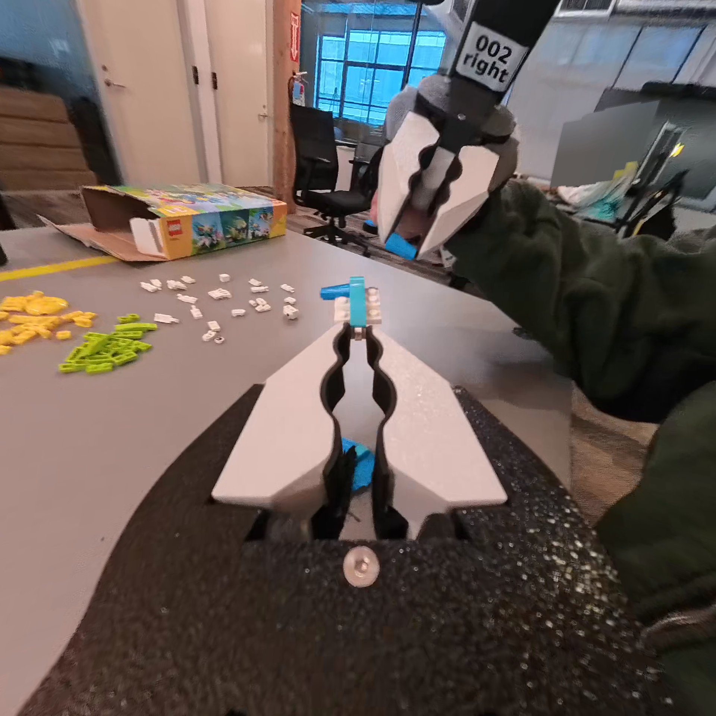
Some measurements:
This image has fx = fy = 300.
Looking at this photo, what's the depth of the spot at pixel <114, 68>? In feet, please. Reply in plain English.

Roughly 9.2 ft from the viewpoint.

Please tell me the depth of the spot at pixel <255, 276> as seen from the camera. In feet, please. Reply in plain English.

Looks like 1.5 ft.

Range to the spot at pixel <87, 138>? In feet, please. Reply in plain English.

The spot at pixel <87, 138> sits about 9.4 ft away.

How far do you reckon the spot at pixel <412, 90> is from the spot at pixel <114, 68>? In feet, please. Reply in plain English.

approx 14.2 ft

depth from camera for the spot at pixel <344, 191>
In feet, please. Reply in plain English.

I'd estimate 8.3 ft.

